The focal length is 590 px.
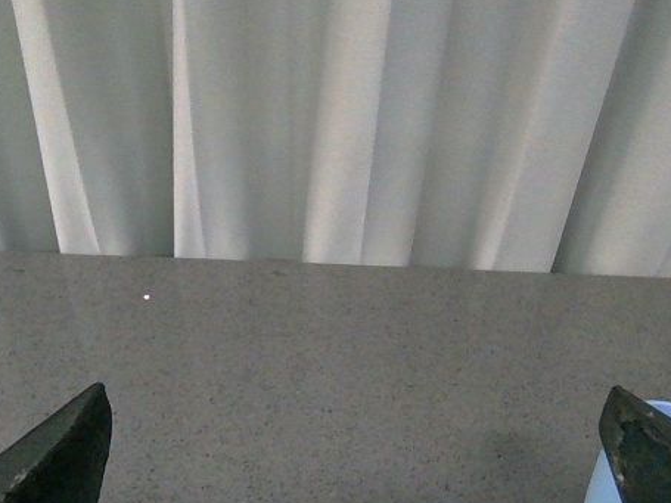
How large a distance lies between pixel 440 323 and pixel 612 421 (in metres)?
0.488

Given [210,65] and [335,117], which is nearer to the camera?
[210,65]

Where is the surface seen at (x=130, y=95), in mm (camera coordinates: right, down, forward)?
(-208, -159, 592)

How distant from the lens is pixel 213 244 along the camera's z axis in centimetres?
64.9

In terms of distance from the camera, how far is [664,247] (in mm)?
663

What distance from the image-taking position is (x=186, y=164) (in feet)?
1.936

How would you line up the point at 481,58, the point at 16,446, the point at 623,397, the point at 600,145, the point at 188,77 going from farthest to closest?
the point at 600,145 > the point at 481,58 > the point at 188,77 > the point at 623,397 > the point at 16,446

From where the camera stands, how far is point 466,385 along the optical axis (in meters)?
0.502

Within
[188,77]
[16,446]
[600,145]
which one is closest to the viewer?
[16,446]

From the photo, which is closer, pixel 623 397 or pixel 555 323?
pixel 623 397

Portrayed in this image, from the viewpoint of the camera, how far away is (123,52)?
0.569m

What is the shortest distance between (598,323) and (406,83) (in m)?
0.302

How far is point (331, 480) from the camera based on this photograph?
1.323ft

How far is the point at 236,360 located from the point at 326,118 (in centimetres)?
25.2

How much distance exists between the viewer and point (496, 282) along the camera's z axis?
657 millimetres

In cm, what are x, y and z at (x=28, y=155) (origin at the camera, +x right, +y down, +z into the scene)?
(-32.9, -10.3, 61.4)

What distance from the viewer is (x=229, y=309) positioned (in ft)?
1.893

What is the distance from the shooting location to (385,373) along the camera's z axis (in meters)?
0.507

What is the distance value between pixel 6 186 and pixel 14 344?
21.7 centimetres

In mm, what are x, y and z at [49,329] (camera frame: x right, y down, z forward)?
(-267, 73, 528)

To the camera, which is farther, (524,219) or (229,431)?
(524,219)

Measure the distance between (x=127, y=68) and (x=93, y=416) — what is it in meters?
0.559

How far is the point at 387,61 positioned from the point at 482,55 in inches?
3.84
